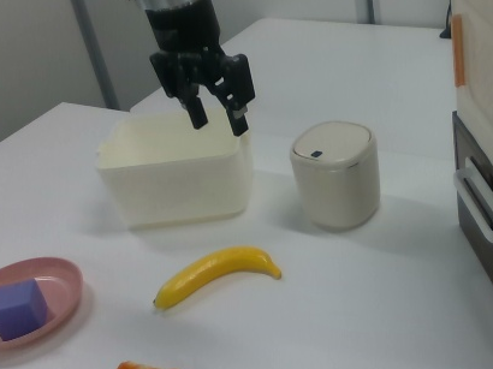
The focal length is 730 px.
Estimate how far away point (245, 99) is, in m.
0.862
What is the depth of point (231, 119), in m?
0.884
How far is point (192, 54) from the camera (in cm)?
85.5
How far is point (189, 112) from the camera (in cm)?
92.4
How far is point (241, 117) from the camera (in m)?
0.885
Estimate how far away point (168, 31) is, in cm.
81.7
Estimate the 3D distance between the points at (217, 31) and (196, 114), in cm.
13.0
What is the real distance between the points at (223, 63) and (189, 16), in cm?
6.5
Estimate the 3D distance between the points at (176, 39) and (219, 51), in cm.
5.3
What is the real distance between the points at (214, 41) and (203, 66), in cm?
3.4
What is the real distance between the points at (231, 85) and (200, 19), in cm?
8.2
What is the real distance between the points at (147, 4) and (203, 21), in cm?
6.4
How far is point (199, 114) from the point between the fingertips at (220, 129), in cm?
3.7
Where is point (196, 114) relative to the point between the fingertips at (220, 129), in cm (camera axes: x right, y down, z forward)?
-3.2, -1.9, 0.7
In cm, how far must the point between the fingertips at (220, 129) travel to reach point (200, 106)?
4.2
